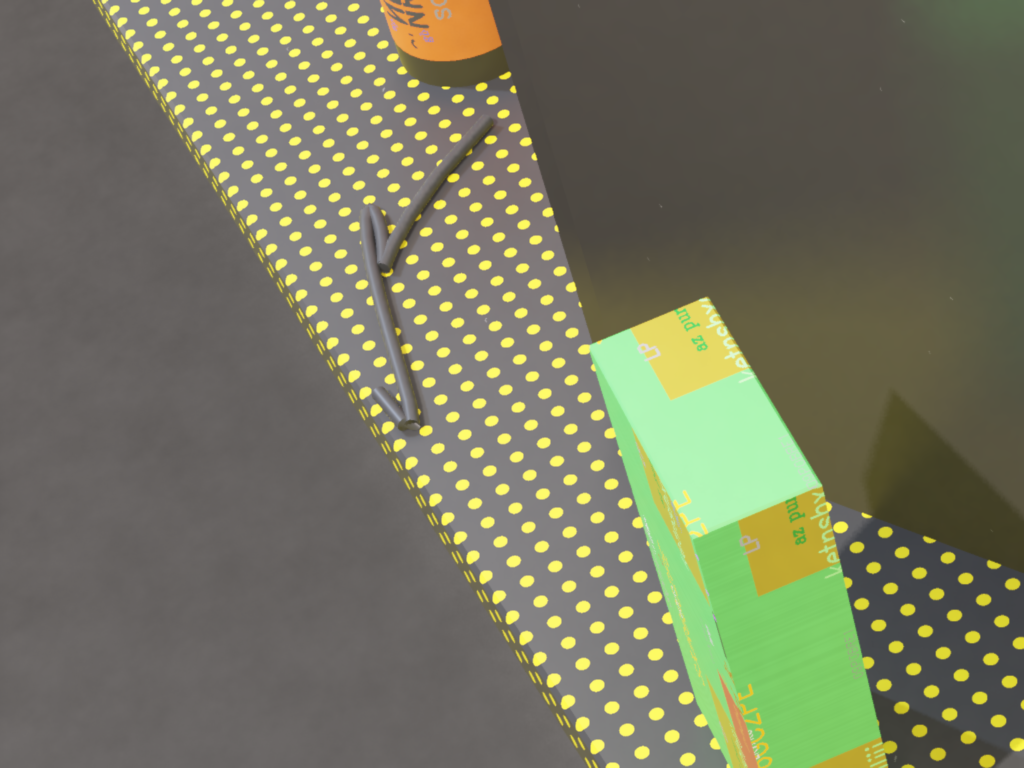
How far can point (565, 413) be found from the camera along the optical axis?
41.94 inches

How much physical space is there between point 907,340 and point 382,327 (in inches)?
10.80

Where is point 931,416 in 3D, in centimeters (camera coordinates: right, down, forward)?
(13.9, 1.1, 92.9)

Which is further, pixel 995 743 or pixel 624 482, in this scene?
pixel 624 482

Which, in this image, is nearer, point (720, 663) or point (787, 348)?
point (720, 663)

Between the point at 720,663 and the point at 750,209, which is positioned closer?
the point at 720,663

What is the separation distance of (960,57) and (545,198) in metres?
0.376

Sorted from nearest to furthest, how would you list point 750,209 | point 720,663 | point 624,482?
point 720,663
point 750,209
point 624,482

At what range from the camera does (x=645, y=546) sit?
1009 mm

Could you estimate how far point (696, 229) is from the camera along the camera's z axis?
0.935 meters

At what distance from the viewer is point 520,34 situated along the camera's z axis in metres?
0.918

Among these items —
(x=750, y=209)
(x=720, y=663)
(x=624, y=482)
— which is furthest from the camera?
(x=624, y=482)

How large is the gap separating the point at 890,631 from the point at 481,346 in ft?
0.739

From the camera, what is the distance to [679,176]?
920mm

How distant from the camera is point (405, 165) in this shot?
3.904 ft

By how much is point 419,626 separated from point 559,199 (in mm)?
1171

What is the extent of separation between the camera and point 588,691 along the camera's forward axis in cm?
96.9

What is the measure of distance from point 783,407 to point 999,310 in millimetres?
130

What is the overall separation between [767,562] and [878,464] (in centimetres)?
19.1

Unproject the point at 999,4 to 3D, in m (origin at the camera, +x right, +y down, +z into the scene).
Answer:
(0.134, -0.104, 0.771)

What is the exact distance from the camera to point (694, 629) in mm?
864

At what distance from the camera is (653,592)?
0.993 m

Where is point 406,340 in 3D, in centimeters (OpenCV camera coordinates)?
(-4.2, -1.7, 111.4)
